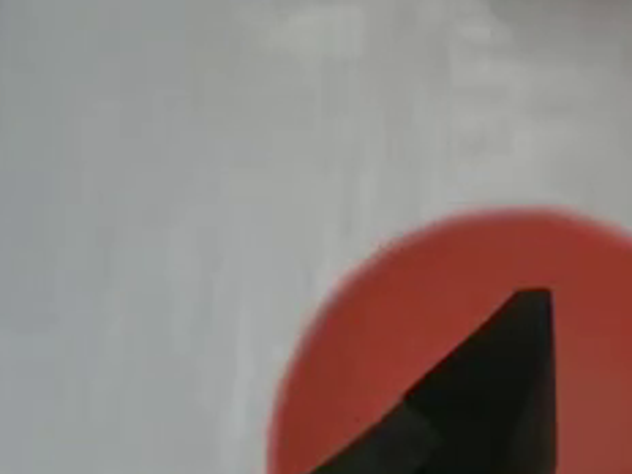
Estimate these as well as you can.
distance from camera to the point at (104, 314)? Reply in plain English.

About 0.392 m.

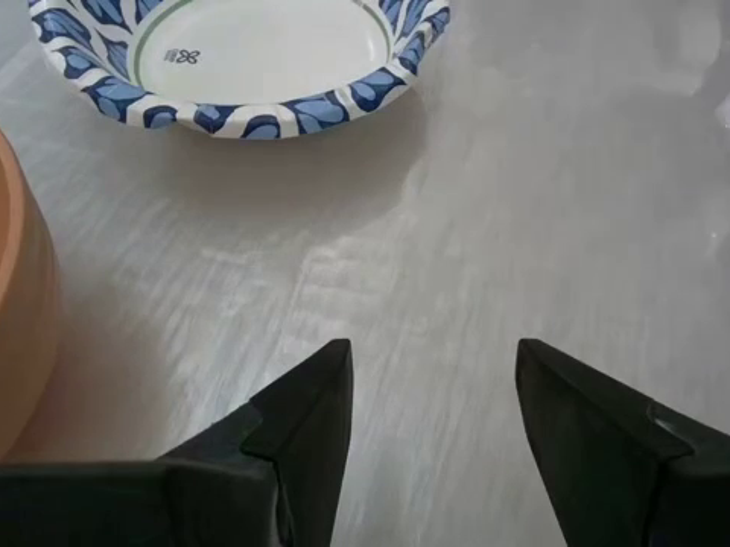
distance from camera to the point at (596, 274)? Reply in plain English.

About 0.217 m.

